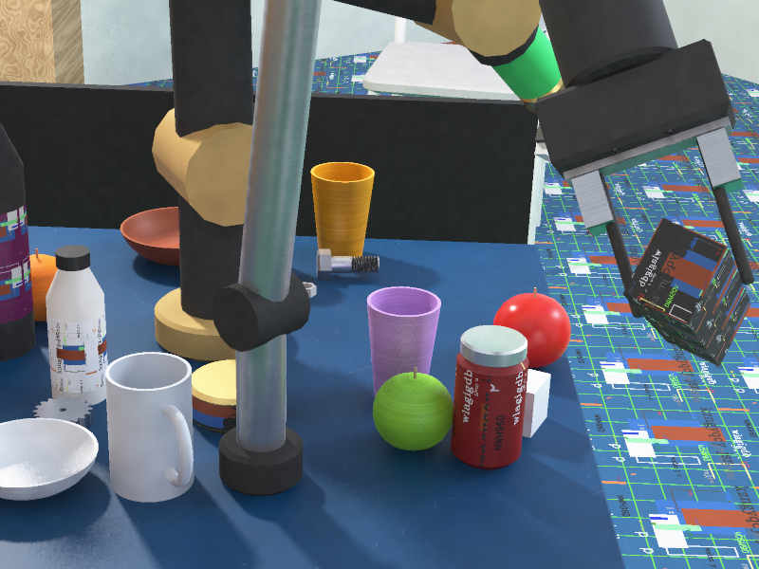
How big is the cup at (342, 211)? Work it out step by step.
Physical size ≈ 11.2 cm
Edge pixels: (342, 162), (342, 255)
Size in the image = 255 - 162 = 93 px
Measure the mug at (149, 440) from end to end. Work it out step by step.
Physical size ≈ 12.1 cm
Edge pixels: (147, 352), (152, 501)
Size in the image = sqrt((152 - 147)^2 + (501 - 352)^2) = 149 px
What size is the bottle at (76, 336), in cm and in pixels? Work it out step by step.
Physical size ≈ 14.1 cm
Edge pixels: (71, 245), (80, 399)
Size in the image = sqrt((80 - 71)^2 + (399 - 245)^2) = 154 px
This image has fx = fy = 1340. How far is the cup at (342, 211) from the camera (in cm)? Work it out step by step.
Depth = focal length * physical size / size in the image = 1340 * 11.2 / 93 = 161.4 cm
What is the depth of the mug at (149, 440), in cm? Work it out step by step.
Depth = focal length * physical size / size in the image = 1340 * 12.1 / 149 = 108.8 cm
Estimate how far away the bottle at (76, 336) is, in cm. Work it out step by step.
Depth = focal length * physical size / size in the image = 1340 * 14.1 / 154 = 122.7 cm
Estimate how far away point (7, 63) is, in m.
2.93
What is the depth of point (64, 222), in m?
1.82
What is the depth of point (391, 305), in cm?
125.8
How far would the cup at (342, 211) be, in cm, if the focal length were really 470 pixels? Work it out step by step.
Depth = focal length * physical size / size in the image = 470 * 11.2 / 93 = 56.6 cm
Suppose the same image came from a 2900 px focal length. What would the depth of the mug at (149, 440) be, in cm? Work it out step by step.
Depth = focal length * physical size / size in the image = 2900 * 12.1 / 149 = 235.5 cm
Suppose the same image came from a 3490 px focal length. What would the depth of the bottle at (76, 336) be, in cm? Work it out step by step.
Depth = focal length * physical size / size in the image = 3490 * 14.1 / 154 = 319.5 cm
